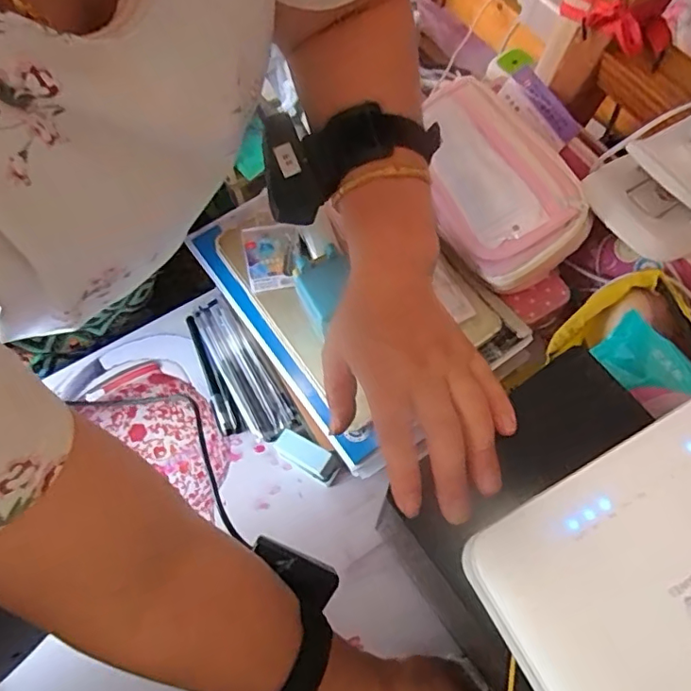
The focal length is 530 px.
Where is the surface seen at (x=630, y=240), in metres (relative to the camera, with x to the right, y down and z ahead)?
(0.238, -0.088, 0.447)

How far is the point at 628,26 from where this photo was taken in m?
0.474

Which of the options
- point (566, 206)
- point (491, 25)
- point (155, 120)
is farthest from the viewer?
point (491, 25)

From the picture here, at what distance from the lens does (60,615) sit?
25.5cm

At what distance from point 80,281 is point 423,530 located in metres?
0.353

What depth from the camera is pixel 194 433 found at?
1.779ft

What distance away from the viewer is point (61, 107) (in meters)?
0.222

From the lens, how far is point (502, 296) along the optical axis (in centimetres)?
52.3

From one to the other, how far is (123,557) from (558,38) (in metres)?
0.599

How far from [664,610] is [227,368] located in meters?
0.416

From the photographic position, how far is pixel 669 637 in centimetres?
22.3

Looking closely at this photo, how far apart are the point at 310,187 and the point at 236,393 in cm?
25.2

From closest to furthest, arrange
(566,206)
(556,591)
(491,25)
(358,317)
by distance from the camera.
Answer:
(556,591), (358,317), (566,206), (491,25)

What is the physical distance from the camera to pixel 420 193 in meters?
0.337

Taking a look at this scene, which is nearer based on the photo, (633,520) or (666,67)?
(633,520)

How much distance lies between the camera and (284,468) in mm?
529

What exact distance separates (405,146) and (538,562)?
248 mm

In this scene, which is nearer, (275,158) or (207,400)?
(275,158)

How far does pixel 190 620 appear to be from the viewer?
0.904ft

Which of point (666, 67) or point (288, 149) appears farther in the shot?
point (666, 67)

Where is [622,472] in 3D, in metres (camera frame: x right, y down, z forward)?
(0.130, 0.060, 0.250)

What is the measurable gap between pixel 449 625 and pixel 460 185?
14.89 inches

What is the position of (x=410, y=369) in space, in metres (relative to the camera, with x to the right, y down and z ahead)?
(0.036, 0.013, 0.294)
